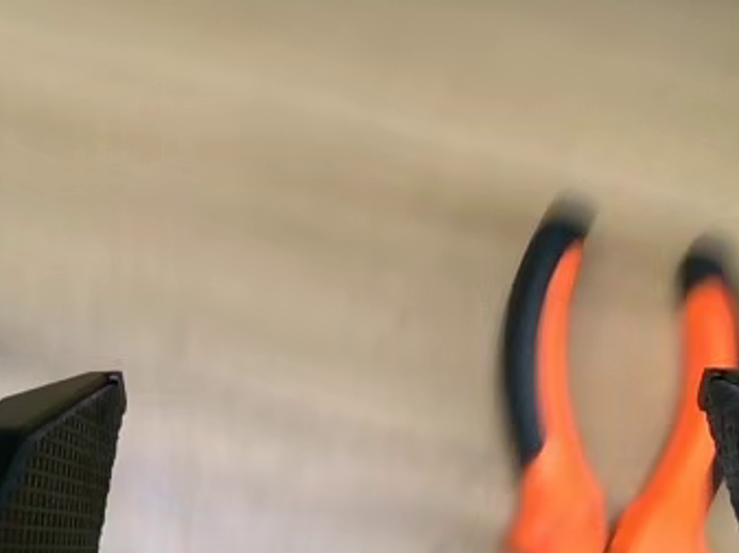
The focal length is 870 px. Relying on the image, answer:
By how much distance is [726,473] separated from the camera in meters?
0.101

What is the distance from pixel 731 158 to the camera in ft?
0.828

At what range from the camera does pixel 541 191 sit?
0.240m

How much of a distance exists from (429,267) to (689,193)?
7.9 cm

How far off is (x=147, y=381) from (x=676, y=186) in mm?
153

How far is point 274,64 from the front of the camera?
24.7 centimetres

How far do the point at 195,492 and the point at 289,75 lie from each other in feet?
0.391

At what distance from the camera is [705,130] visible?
0.255 m

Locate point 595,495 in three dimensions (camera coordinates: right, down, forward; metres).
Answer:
(0.051, 0.050, 0.196)

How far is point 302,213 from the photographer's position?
229mm

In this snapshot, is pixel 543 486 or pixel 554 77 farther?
pixel 554 77

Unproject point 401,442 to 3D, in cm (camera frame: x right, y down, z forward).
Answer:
(0.8, 4.0, 20.7)

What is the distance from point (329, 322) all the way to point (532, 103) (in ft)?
0.295

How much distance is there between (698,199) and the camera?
9.64 inches

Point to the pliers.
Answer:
(665, 540)

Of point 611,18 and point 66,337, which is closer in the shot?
point 66,337

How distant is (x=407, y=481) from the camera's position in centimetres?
20.3

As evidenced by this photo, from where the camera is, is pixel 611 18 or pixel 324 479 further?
pixel 611 18
